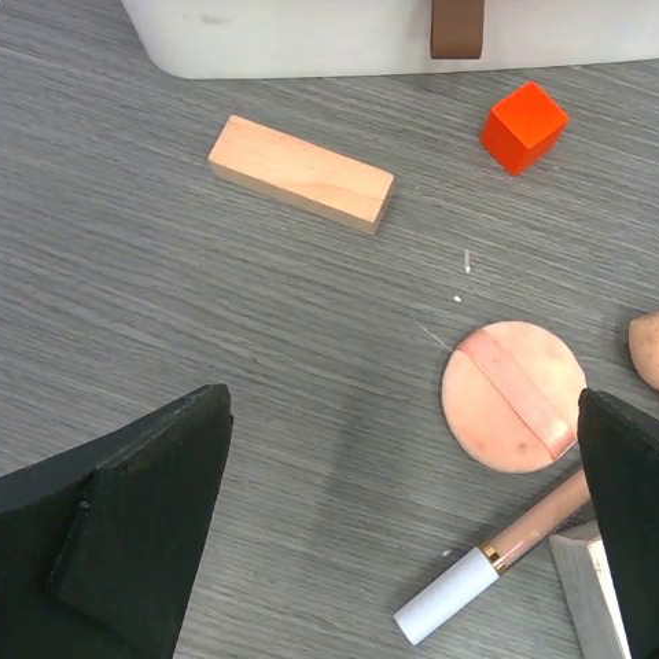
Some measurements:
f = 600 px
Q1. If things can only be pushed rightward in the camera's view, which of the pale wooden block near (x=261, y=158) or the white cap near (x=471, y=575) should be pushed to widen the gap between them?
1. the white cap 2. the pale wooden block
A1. 1

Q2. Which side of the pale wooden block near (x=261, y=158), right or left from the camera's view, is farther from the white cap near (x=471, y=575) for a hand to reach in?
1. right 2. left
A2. 2

